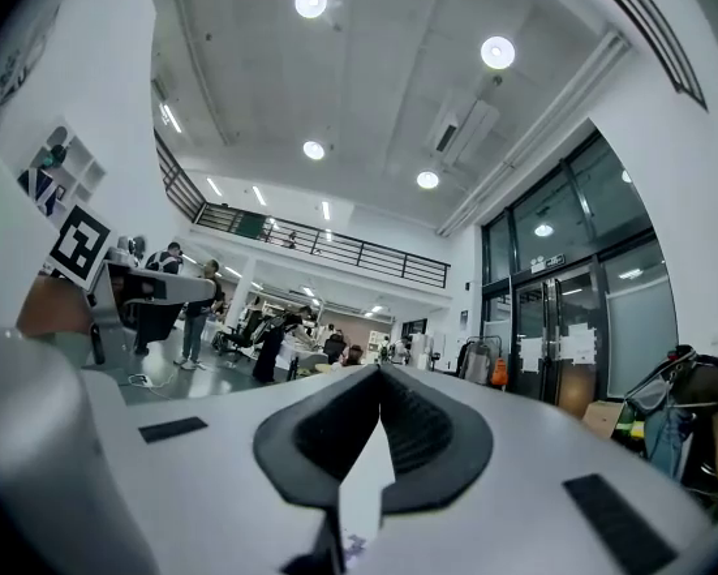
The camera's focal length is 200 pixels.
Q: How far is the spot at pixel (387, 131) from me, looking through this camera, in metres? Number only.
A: 3.51
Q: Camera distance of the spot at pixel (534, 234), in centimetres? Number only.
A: 279
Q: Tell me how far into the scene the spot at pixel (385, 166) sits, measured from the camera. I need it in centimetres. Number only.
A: 438
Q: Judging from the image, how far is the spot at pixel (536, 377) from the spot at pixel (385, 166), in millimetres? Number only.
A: 5482
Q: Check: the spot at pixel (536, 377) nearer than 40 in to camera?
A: no
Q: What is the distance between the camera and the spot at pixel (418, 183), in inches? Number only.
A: 170
